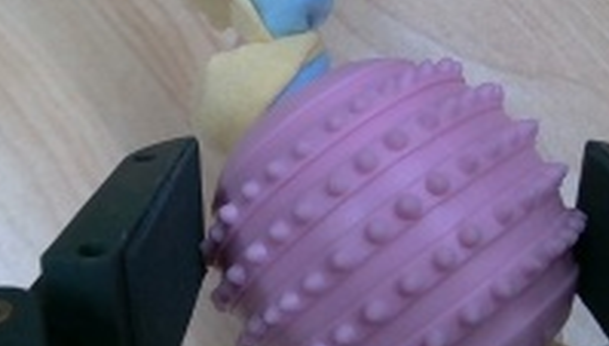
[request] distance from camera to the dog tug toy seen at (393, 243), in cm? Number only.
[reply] 8.2
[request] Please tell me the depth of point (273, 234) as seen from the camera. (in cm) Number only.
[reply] 8.6
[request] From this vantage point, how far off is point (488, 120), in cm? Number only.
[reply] 8.9
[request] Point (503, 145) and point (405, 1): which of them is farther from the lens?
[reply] point (405, 1)
